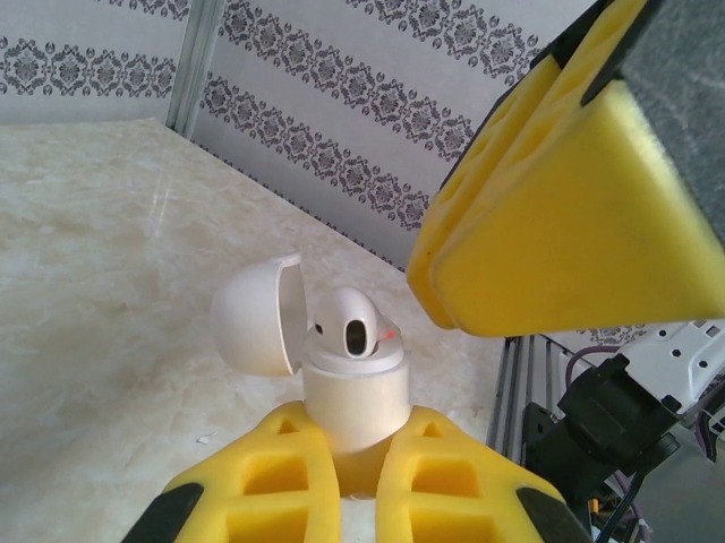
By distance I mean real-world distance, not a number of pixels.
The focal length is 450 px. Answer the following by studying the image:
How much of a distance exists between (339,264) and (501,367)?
265 millimetres

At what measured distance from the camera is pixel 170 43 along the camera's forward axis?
2.442 feet

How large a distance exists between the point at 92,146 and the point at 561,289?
70.7cm

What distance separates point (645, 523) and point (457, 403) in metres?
0.218

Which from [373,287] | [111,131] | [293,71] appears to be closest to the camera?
[373,287]

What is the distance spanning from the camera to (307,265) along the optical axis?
603 millimetres

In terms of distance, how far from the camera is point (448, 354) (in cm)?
56.9

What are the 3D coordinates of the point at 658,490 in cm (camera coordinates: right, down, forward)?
(36.5, 25.9, 53.0)

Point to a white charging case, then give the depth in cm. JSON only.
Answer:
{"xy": [354, 390], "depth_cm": 7.6}

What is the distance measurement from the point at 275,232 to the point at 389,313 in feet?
0.660

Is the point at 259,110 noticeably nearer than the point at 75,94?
No

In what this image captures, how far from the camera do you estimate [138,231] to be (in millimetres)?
508

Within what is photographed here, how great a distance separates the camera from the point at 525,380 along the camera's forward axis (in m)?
0.596

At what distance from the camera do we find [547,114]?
0.071 m

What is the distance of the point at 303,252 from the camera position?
62.6 centimetres

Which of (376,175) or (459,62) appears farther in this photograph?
(376,175)

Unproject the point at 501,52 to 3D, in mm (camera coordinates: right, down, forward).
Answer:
(206, -313, 621)

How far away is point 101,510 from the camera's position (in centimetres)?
26.7
